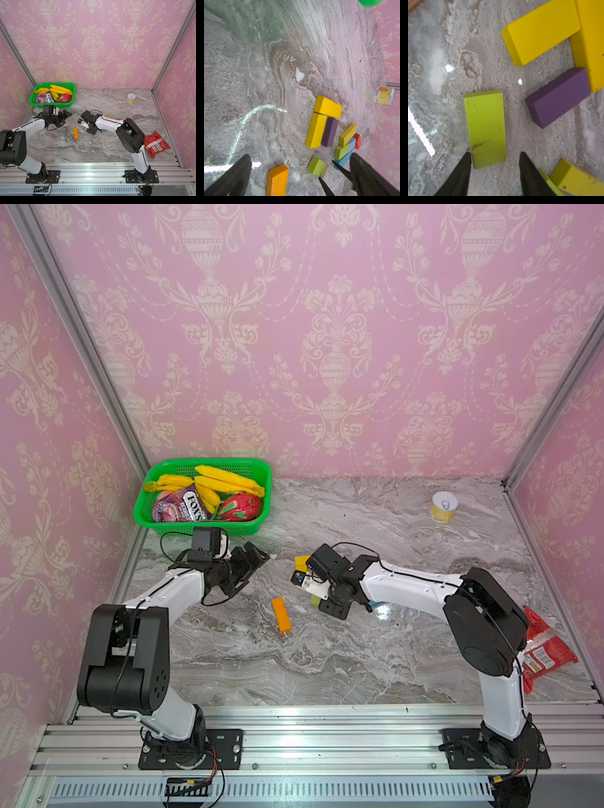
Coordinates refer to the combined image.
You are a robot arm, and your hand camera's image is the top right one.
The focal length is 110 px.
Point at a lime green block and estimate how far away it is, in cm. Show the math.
Position in the image: (485, 129)
Edge pixels: (468, 131), (504, 126)
Apparent size = sqrt((504 - 468)^2 + (131 - 126)^2) = 36 px
True size: about 2.9 cm
Distance = focal length * true size / apparent size = 110 * 2.9 / 36 = 8.9 cm
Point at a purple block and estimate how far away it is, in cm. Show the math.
Position in the image: (557, 97)
Edge pixels: (531, 115), (587, 75)
Apparent size = sqrt((587 - 531)^2 + (115 - 75)^2) = 69 px
True size: about 6.3 cm
Distance = focal length * true size / apparent size = 110 * 6.3 / 69 = 10.0 cm
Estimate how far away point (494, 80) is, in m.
0.10
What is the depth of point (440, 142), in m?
0.10
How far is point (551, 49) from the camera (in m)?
0.11
